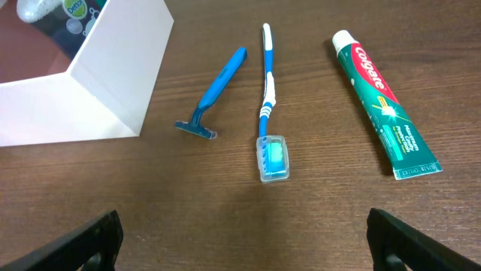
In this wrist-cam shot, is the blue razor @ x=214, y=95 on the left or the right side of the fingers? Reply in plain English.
Relative to the end effector, the blue razor @ x=214, y=95 falls on the left.

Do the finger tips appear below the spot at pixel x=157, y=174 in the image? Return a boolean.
True.

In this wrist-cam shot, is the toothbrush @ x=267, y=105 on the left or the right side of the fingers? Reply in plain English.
Relative to the end effector, the toothbrush @ x=267, y=105 falls on the right.

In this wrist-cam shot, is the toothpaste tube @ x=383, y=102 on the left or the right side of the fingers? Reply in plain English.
Relative to the end effector, the toothpaste tube @ x=383, y=102 falls on the right.

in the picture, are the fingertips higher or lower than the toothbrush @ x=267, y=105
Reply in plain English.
The fingertips are lower in the picture.

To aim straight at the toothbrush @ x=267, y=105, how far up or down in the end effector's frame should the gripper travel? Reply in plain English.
In the gripper's own frame, the toothbrush @ x=267, y=105's up/down displacement from the approach line is 0.004 meters up.

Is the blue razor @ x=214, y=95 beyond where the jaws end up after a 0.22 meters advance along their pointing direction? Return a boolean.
False

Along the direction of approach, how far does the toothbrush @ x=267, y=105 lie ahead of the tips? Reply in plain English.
Projected onto the approach axis, the distance from the fingertips to the toothbrush @ x=267, y=105 comes to 0.138 meters.

